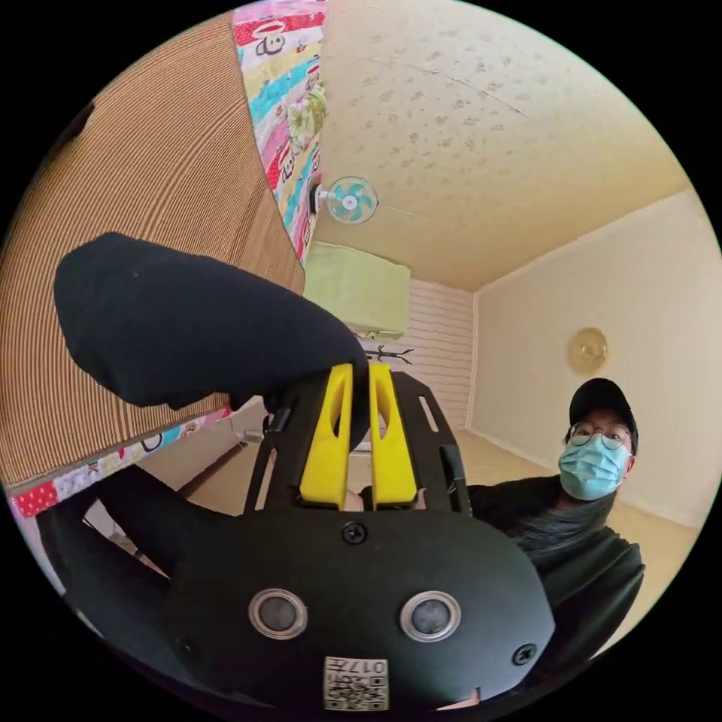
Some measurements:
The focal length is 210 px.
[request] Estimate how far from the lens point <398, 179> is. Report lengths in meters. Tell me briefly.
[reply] About 1.34m from the camera.
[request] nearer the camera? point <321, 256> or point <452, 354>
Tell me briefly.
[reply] Point <321, 256>, by the look of it.
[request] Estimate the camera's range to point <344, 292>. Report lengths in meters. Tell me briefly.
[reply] The camera is 2.45m from point <344, 292>.
